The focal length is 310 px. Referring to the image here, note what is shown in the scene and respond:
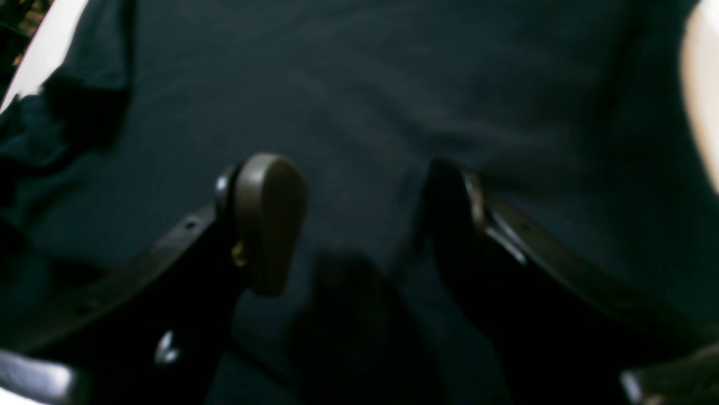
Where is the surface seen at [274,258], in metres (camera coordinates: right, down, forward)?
(-0.023, 0.015, 0.084)

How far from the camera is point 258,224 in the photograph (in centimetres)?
7.6

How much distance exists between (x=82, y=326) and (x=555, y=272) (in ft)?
0.266

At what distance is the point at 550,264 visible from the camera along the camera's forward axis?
6.0 centimetres

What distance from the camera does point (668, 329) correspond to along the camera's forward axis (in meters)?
0.045

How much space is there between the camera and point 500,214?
74mm

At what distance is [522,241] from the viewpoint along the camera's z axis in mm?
65

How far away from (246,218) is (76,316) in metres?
0.035

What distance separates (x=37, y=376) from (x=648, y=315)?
9.2cm

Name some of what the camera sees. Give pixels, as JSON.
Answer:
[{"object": "dark cloth", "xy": [360, 84]}]

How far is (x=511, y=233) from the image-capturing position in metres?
0.068

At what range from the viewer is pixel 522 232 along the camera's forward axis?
0.068m

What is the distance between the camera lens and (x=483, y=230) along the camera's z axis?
7.4 cm

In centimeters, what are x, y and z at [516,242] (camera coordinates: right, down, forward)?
(3.4, 0.8, 6.6)
